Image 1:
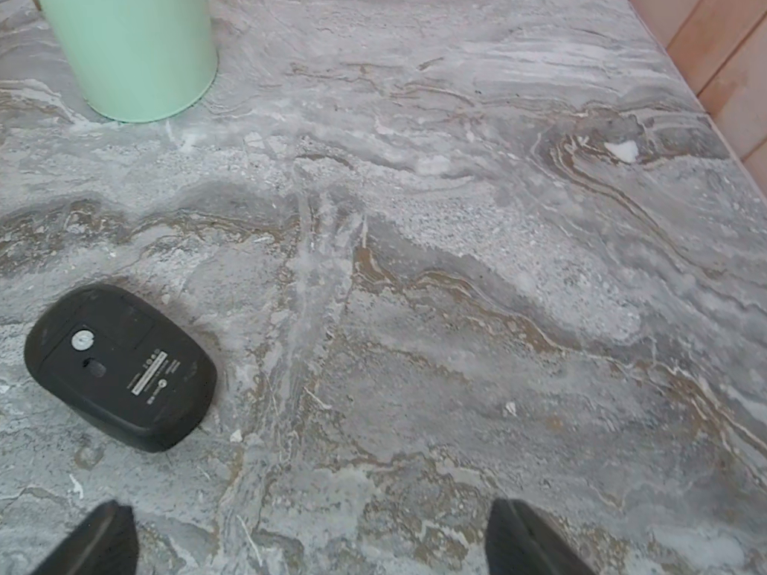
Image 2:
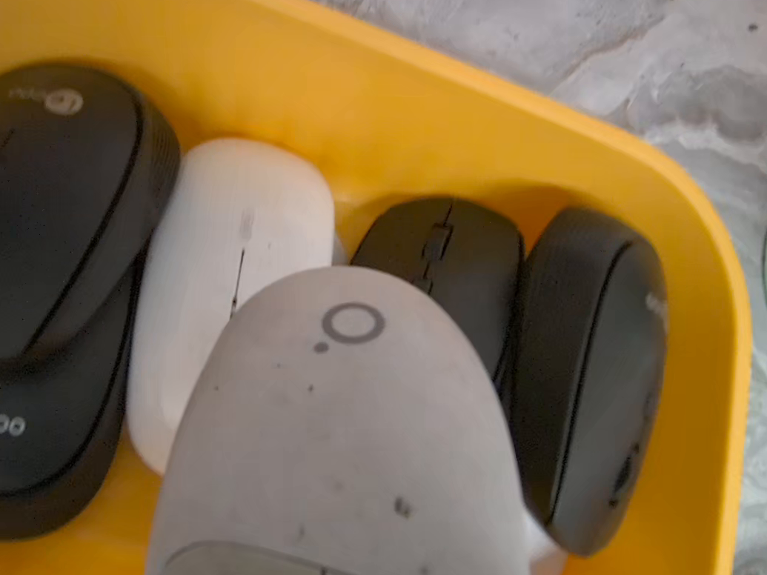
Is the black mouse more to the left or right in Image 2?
right

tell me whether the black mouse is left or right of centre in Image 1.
left

